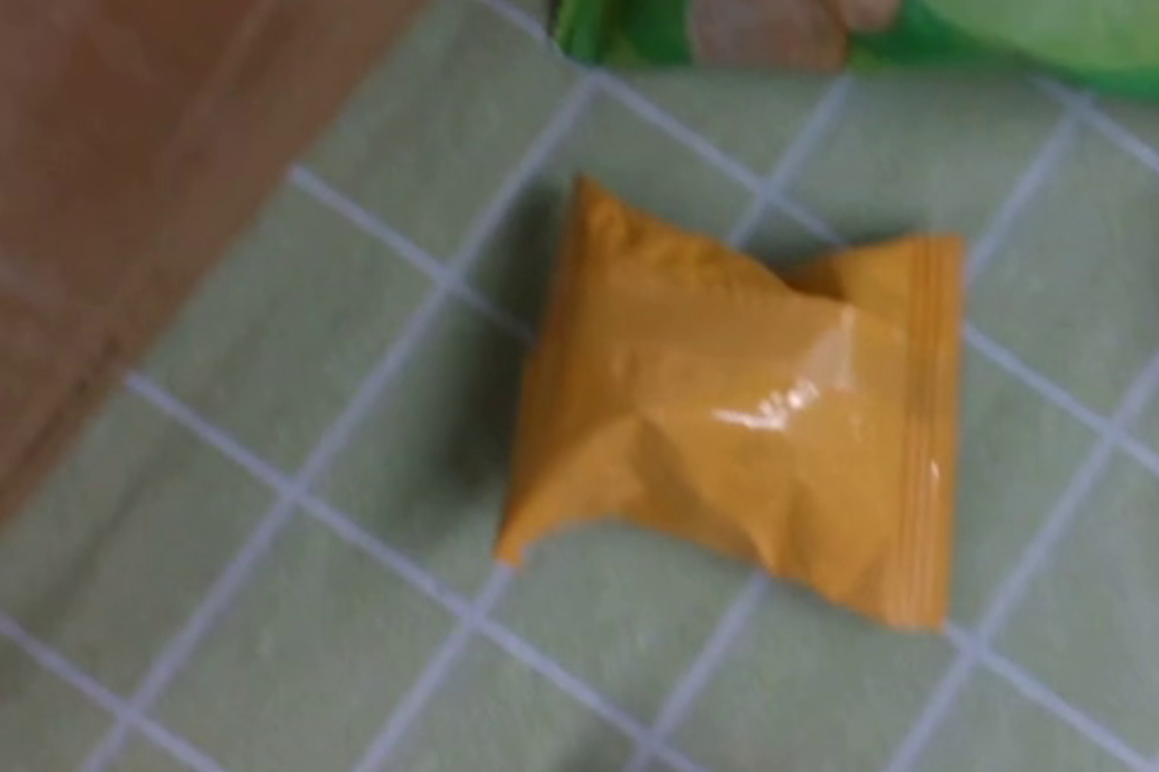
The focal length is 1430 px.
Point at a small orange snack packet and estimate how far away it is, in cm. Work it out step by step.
Location: (740, 401)
Edges: (526, 367), (956, 437)
Size in pixels = sqrt((956 - 526)**2 + (437 - 367)**2) = 436 px
True size ~ 8.0 cm
Distance = focal length * true size / size in pixels = 1430 * 8.0 / 436 = 26.2 cm
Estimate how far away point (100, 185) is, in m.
0.210
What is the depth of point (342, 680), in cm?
27.1
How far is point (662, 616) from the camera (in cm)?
27.6
